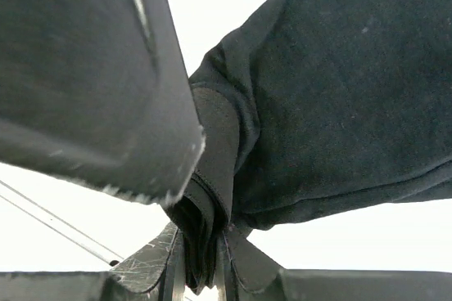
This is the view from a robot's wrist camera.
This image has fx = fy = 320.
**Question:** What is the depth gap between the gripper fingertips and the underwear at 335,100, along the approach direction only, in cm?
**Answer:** 5.3 cm

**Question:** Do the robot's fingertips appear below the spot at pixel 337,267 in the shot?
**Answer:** no

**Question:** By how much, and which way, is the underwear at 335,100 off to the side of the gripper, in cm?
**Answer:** right by 7.2 cm

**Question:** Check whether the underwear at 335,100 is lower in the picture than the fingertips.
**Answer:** no

